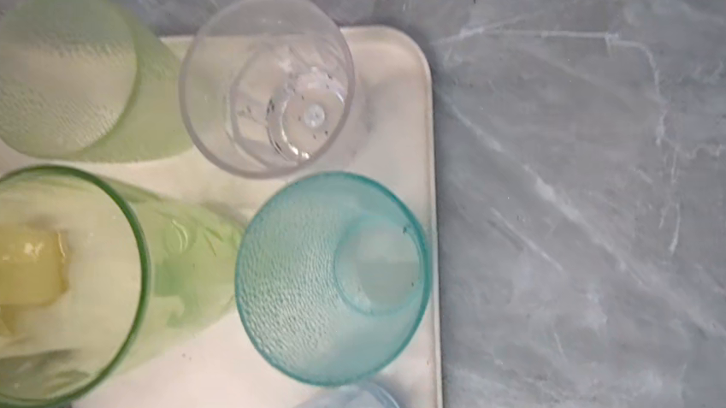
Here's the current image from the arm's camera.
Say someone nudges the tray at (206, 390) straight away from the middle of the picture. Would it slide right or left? Left.
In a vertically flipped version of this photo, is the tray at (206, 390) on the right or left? Left.
